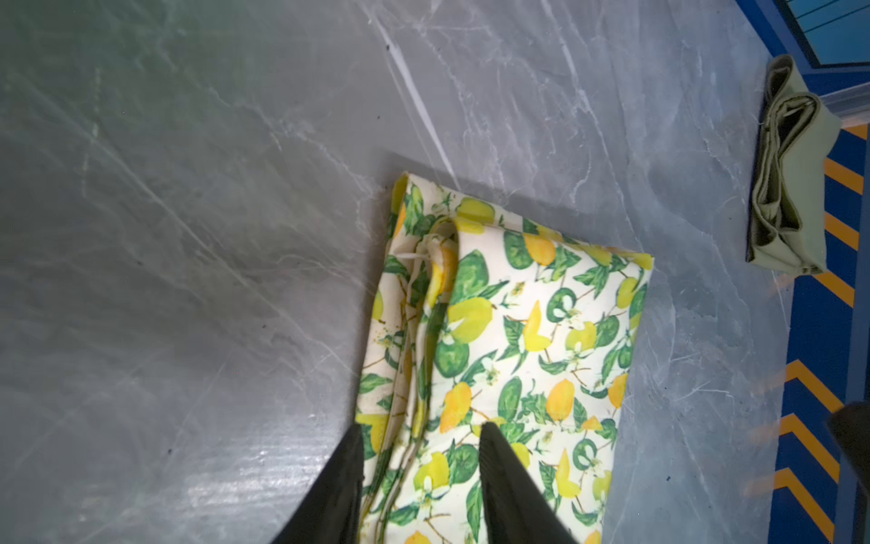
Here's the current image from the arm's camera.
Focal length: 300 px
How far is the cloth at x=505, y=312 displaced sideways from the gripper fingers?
Probably 3.7 centimeters right.
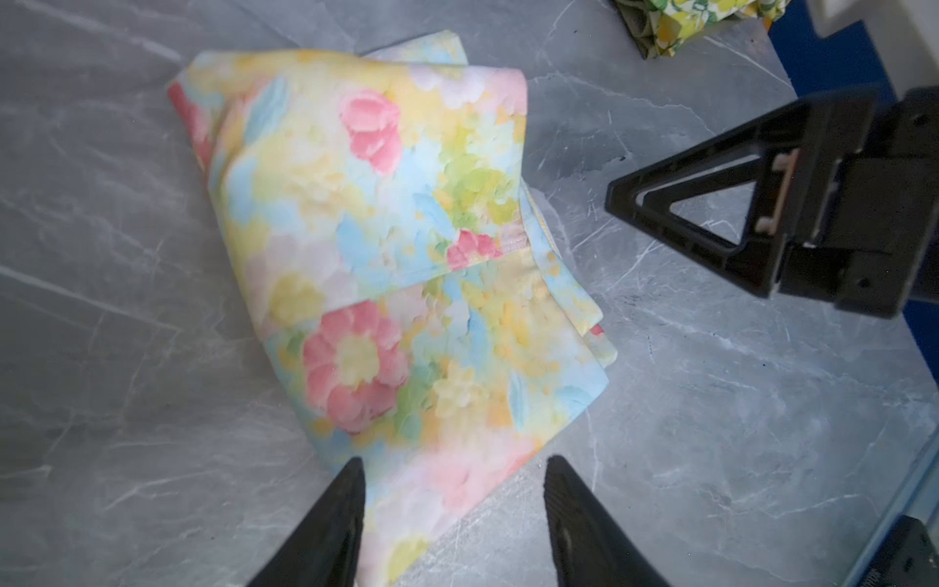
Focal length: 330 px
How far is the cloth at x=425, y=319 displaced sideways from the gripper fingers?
Probably 1.8 centimeters left.
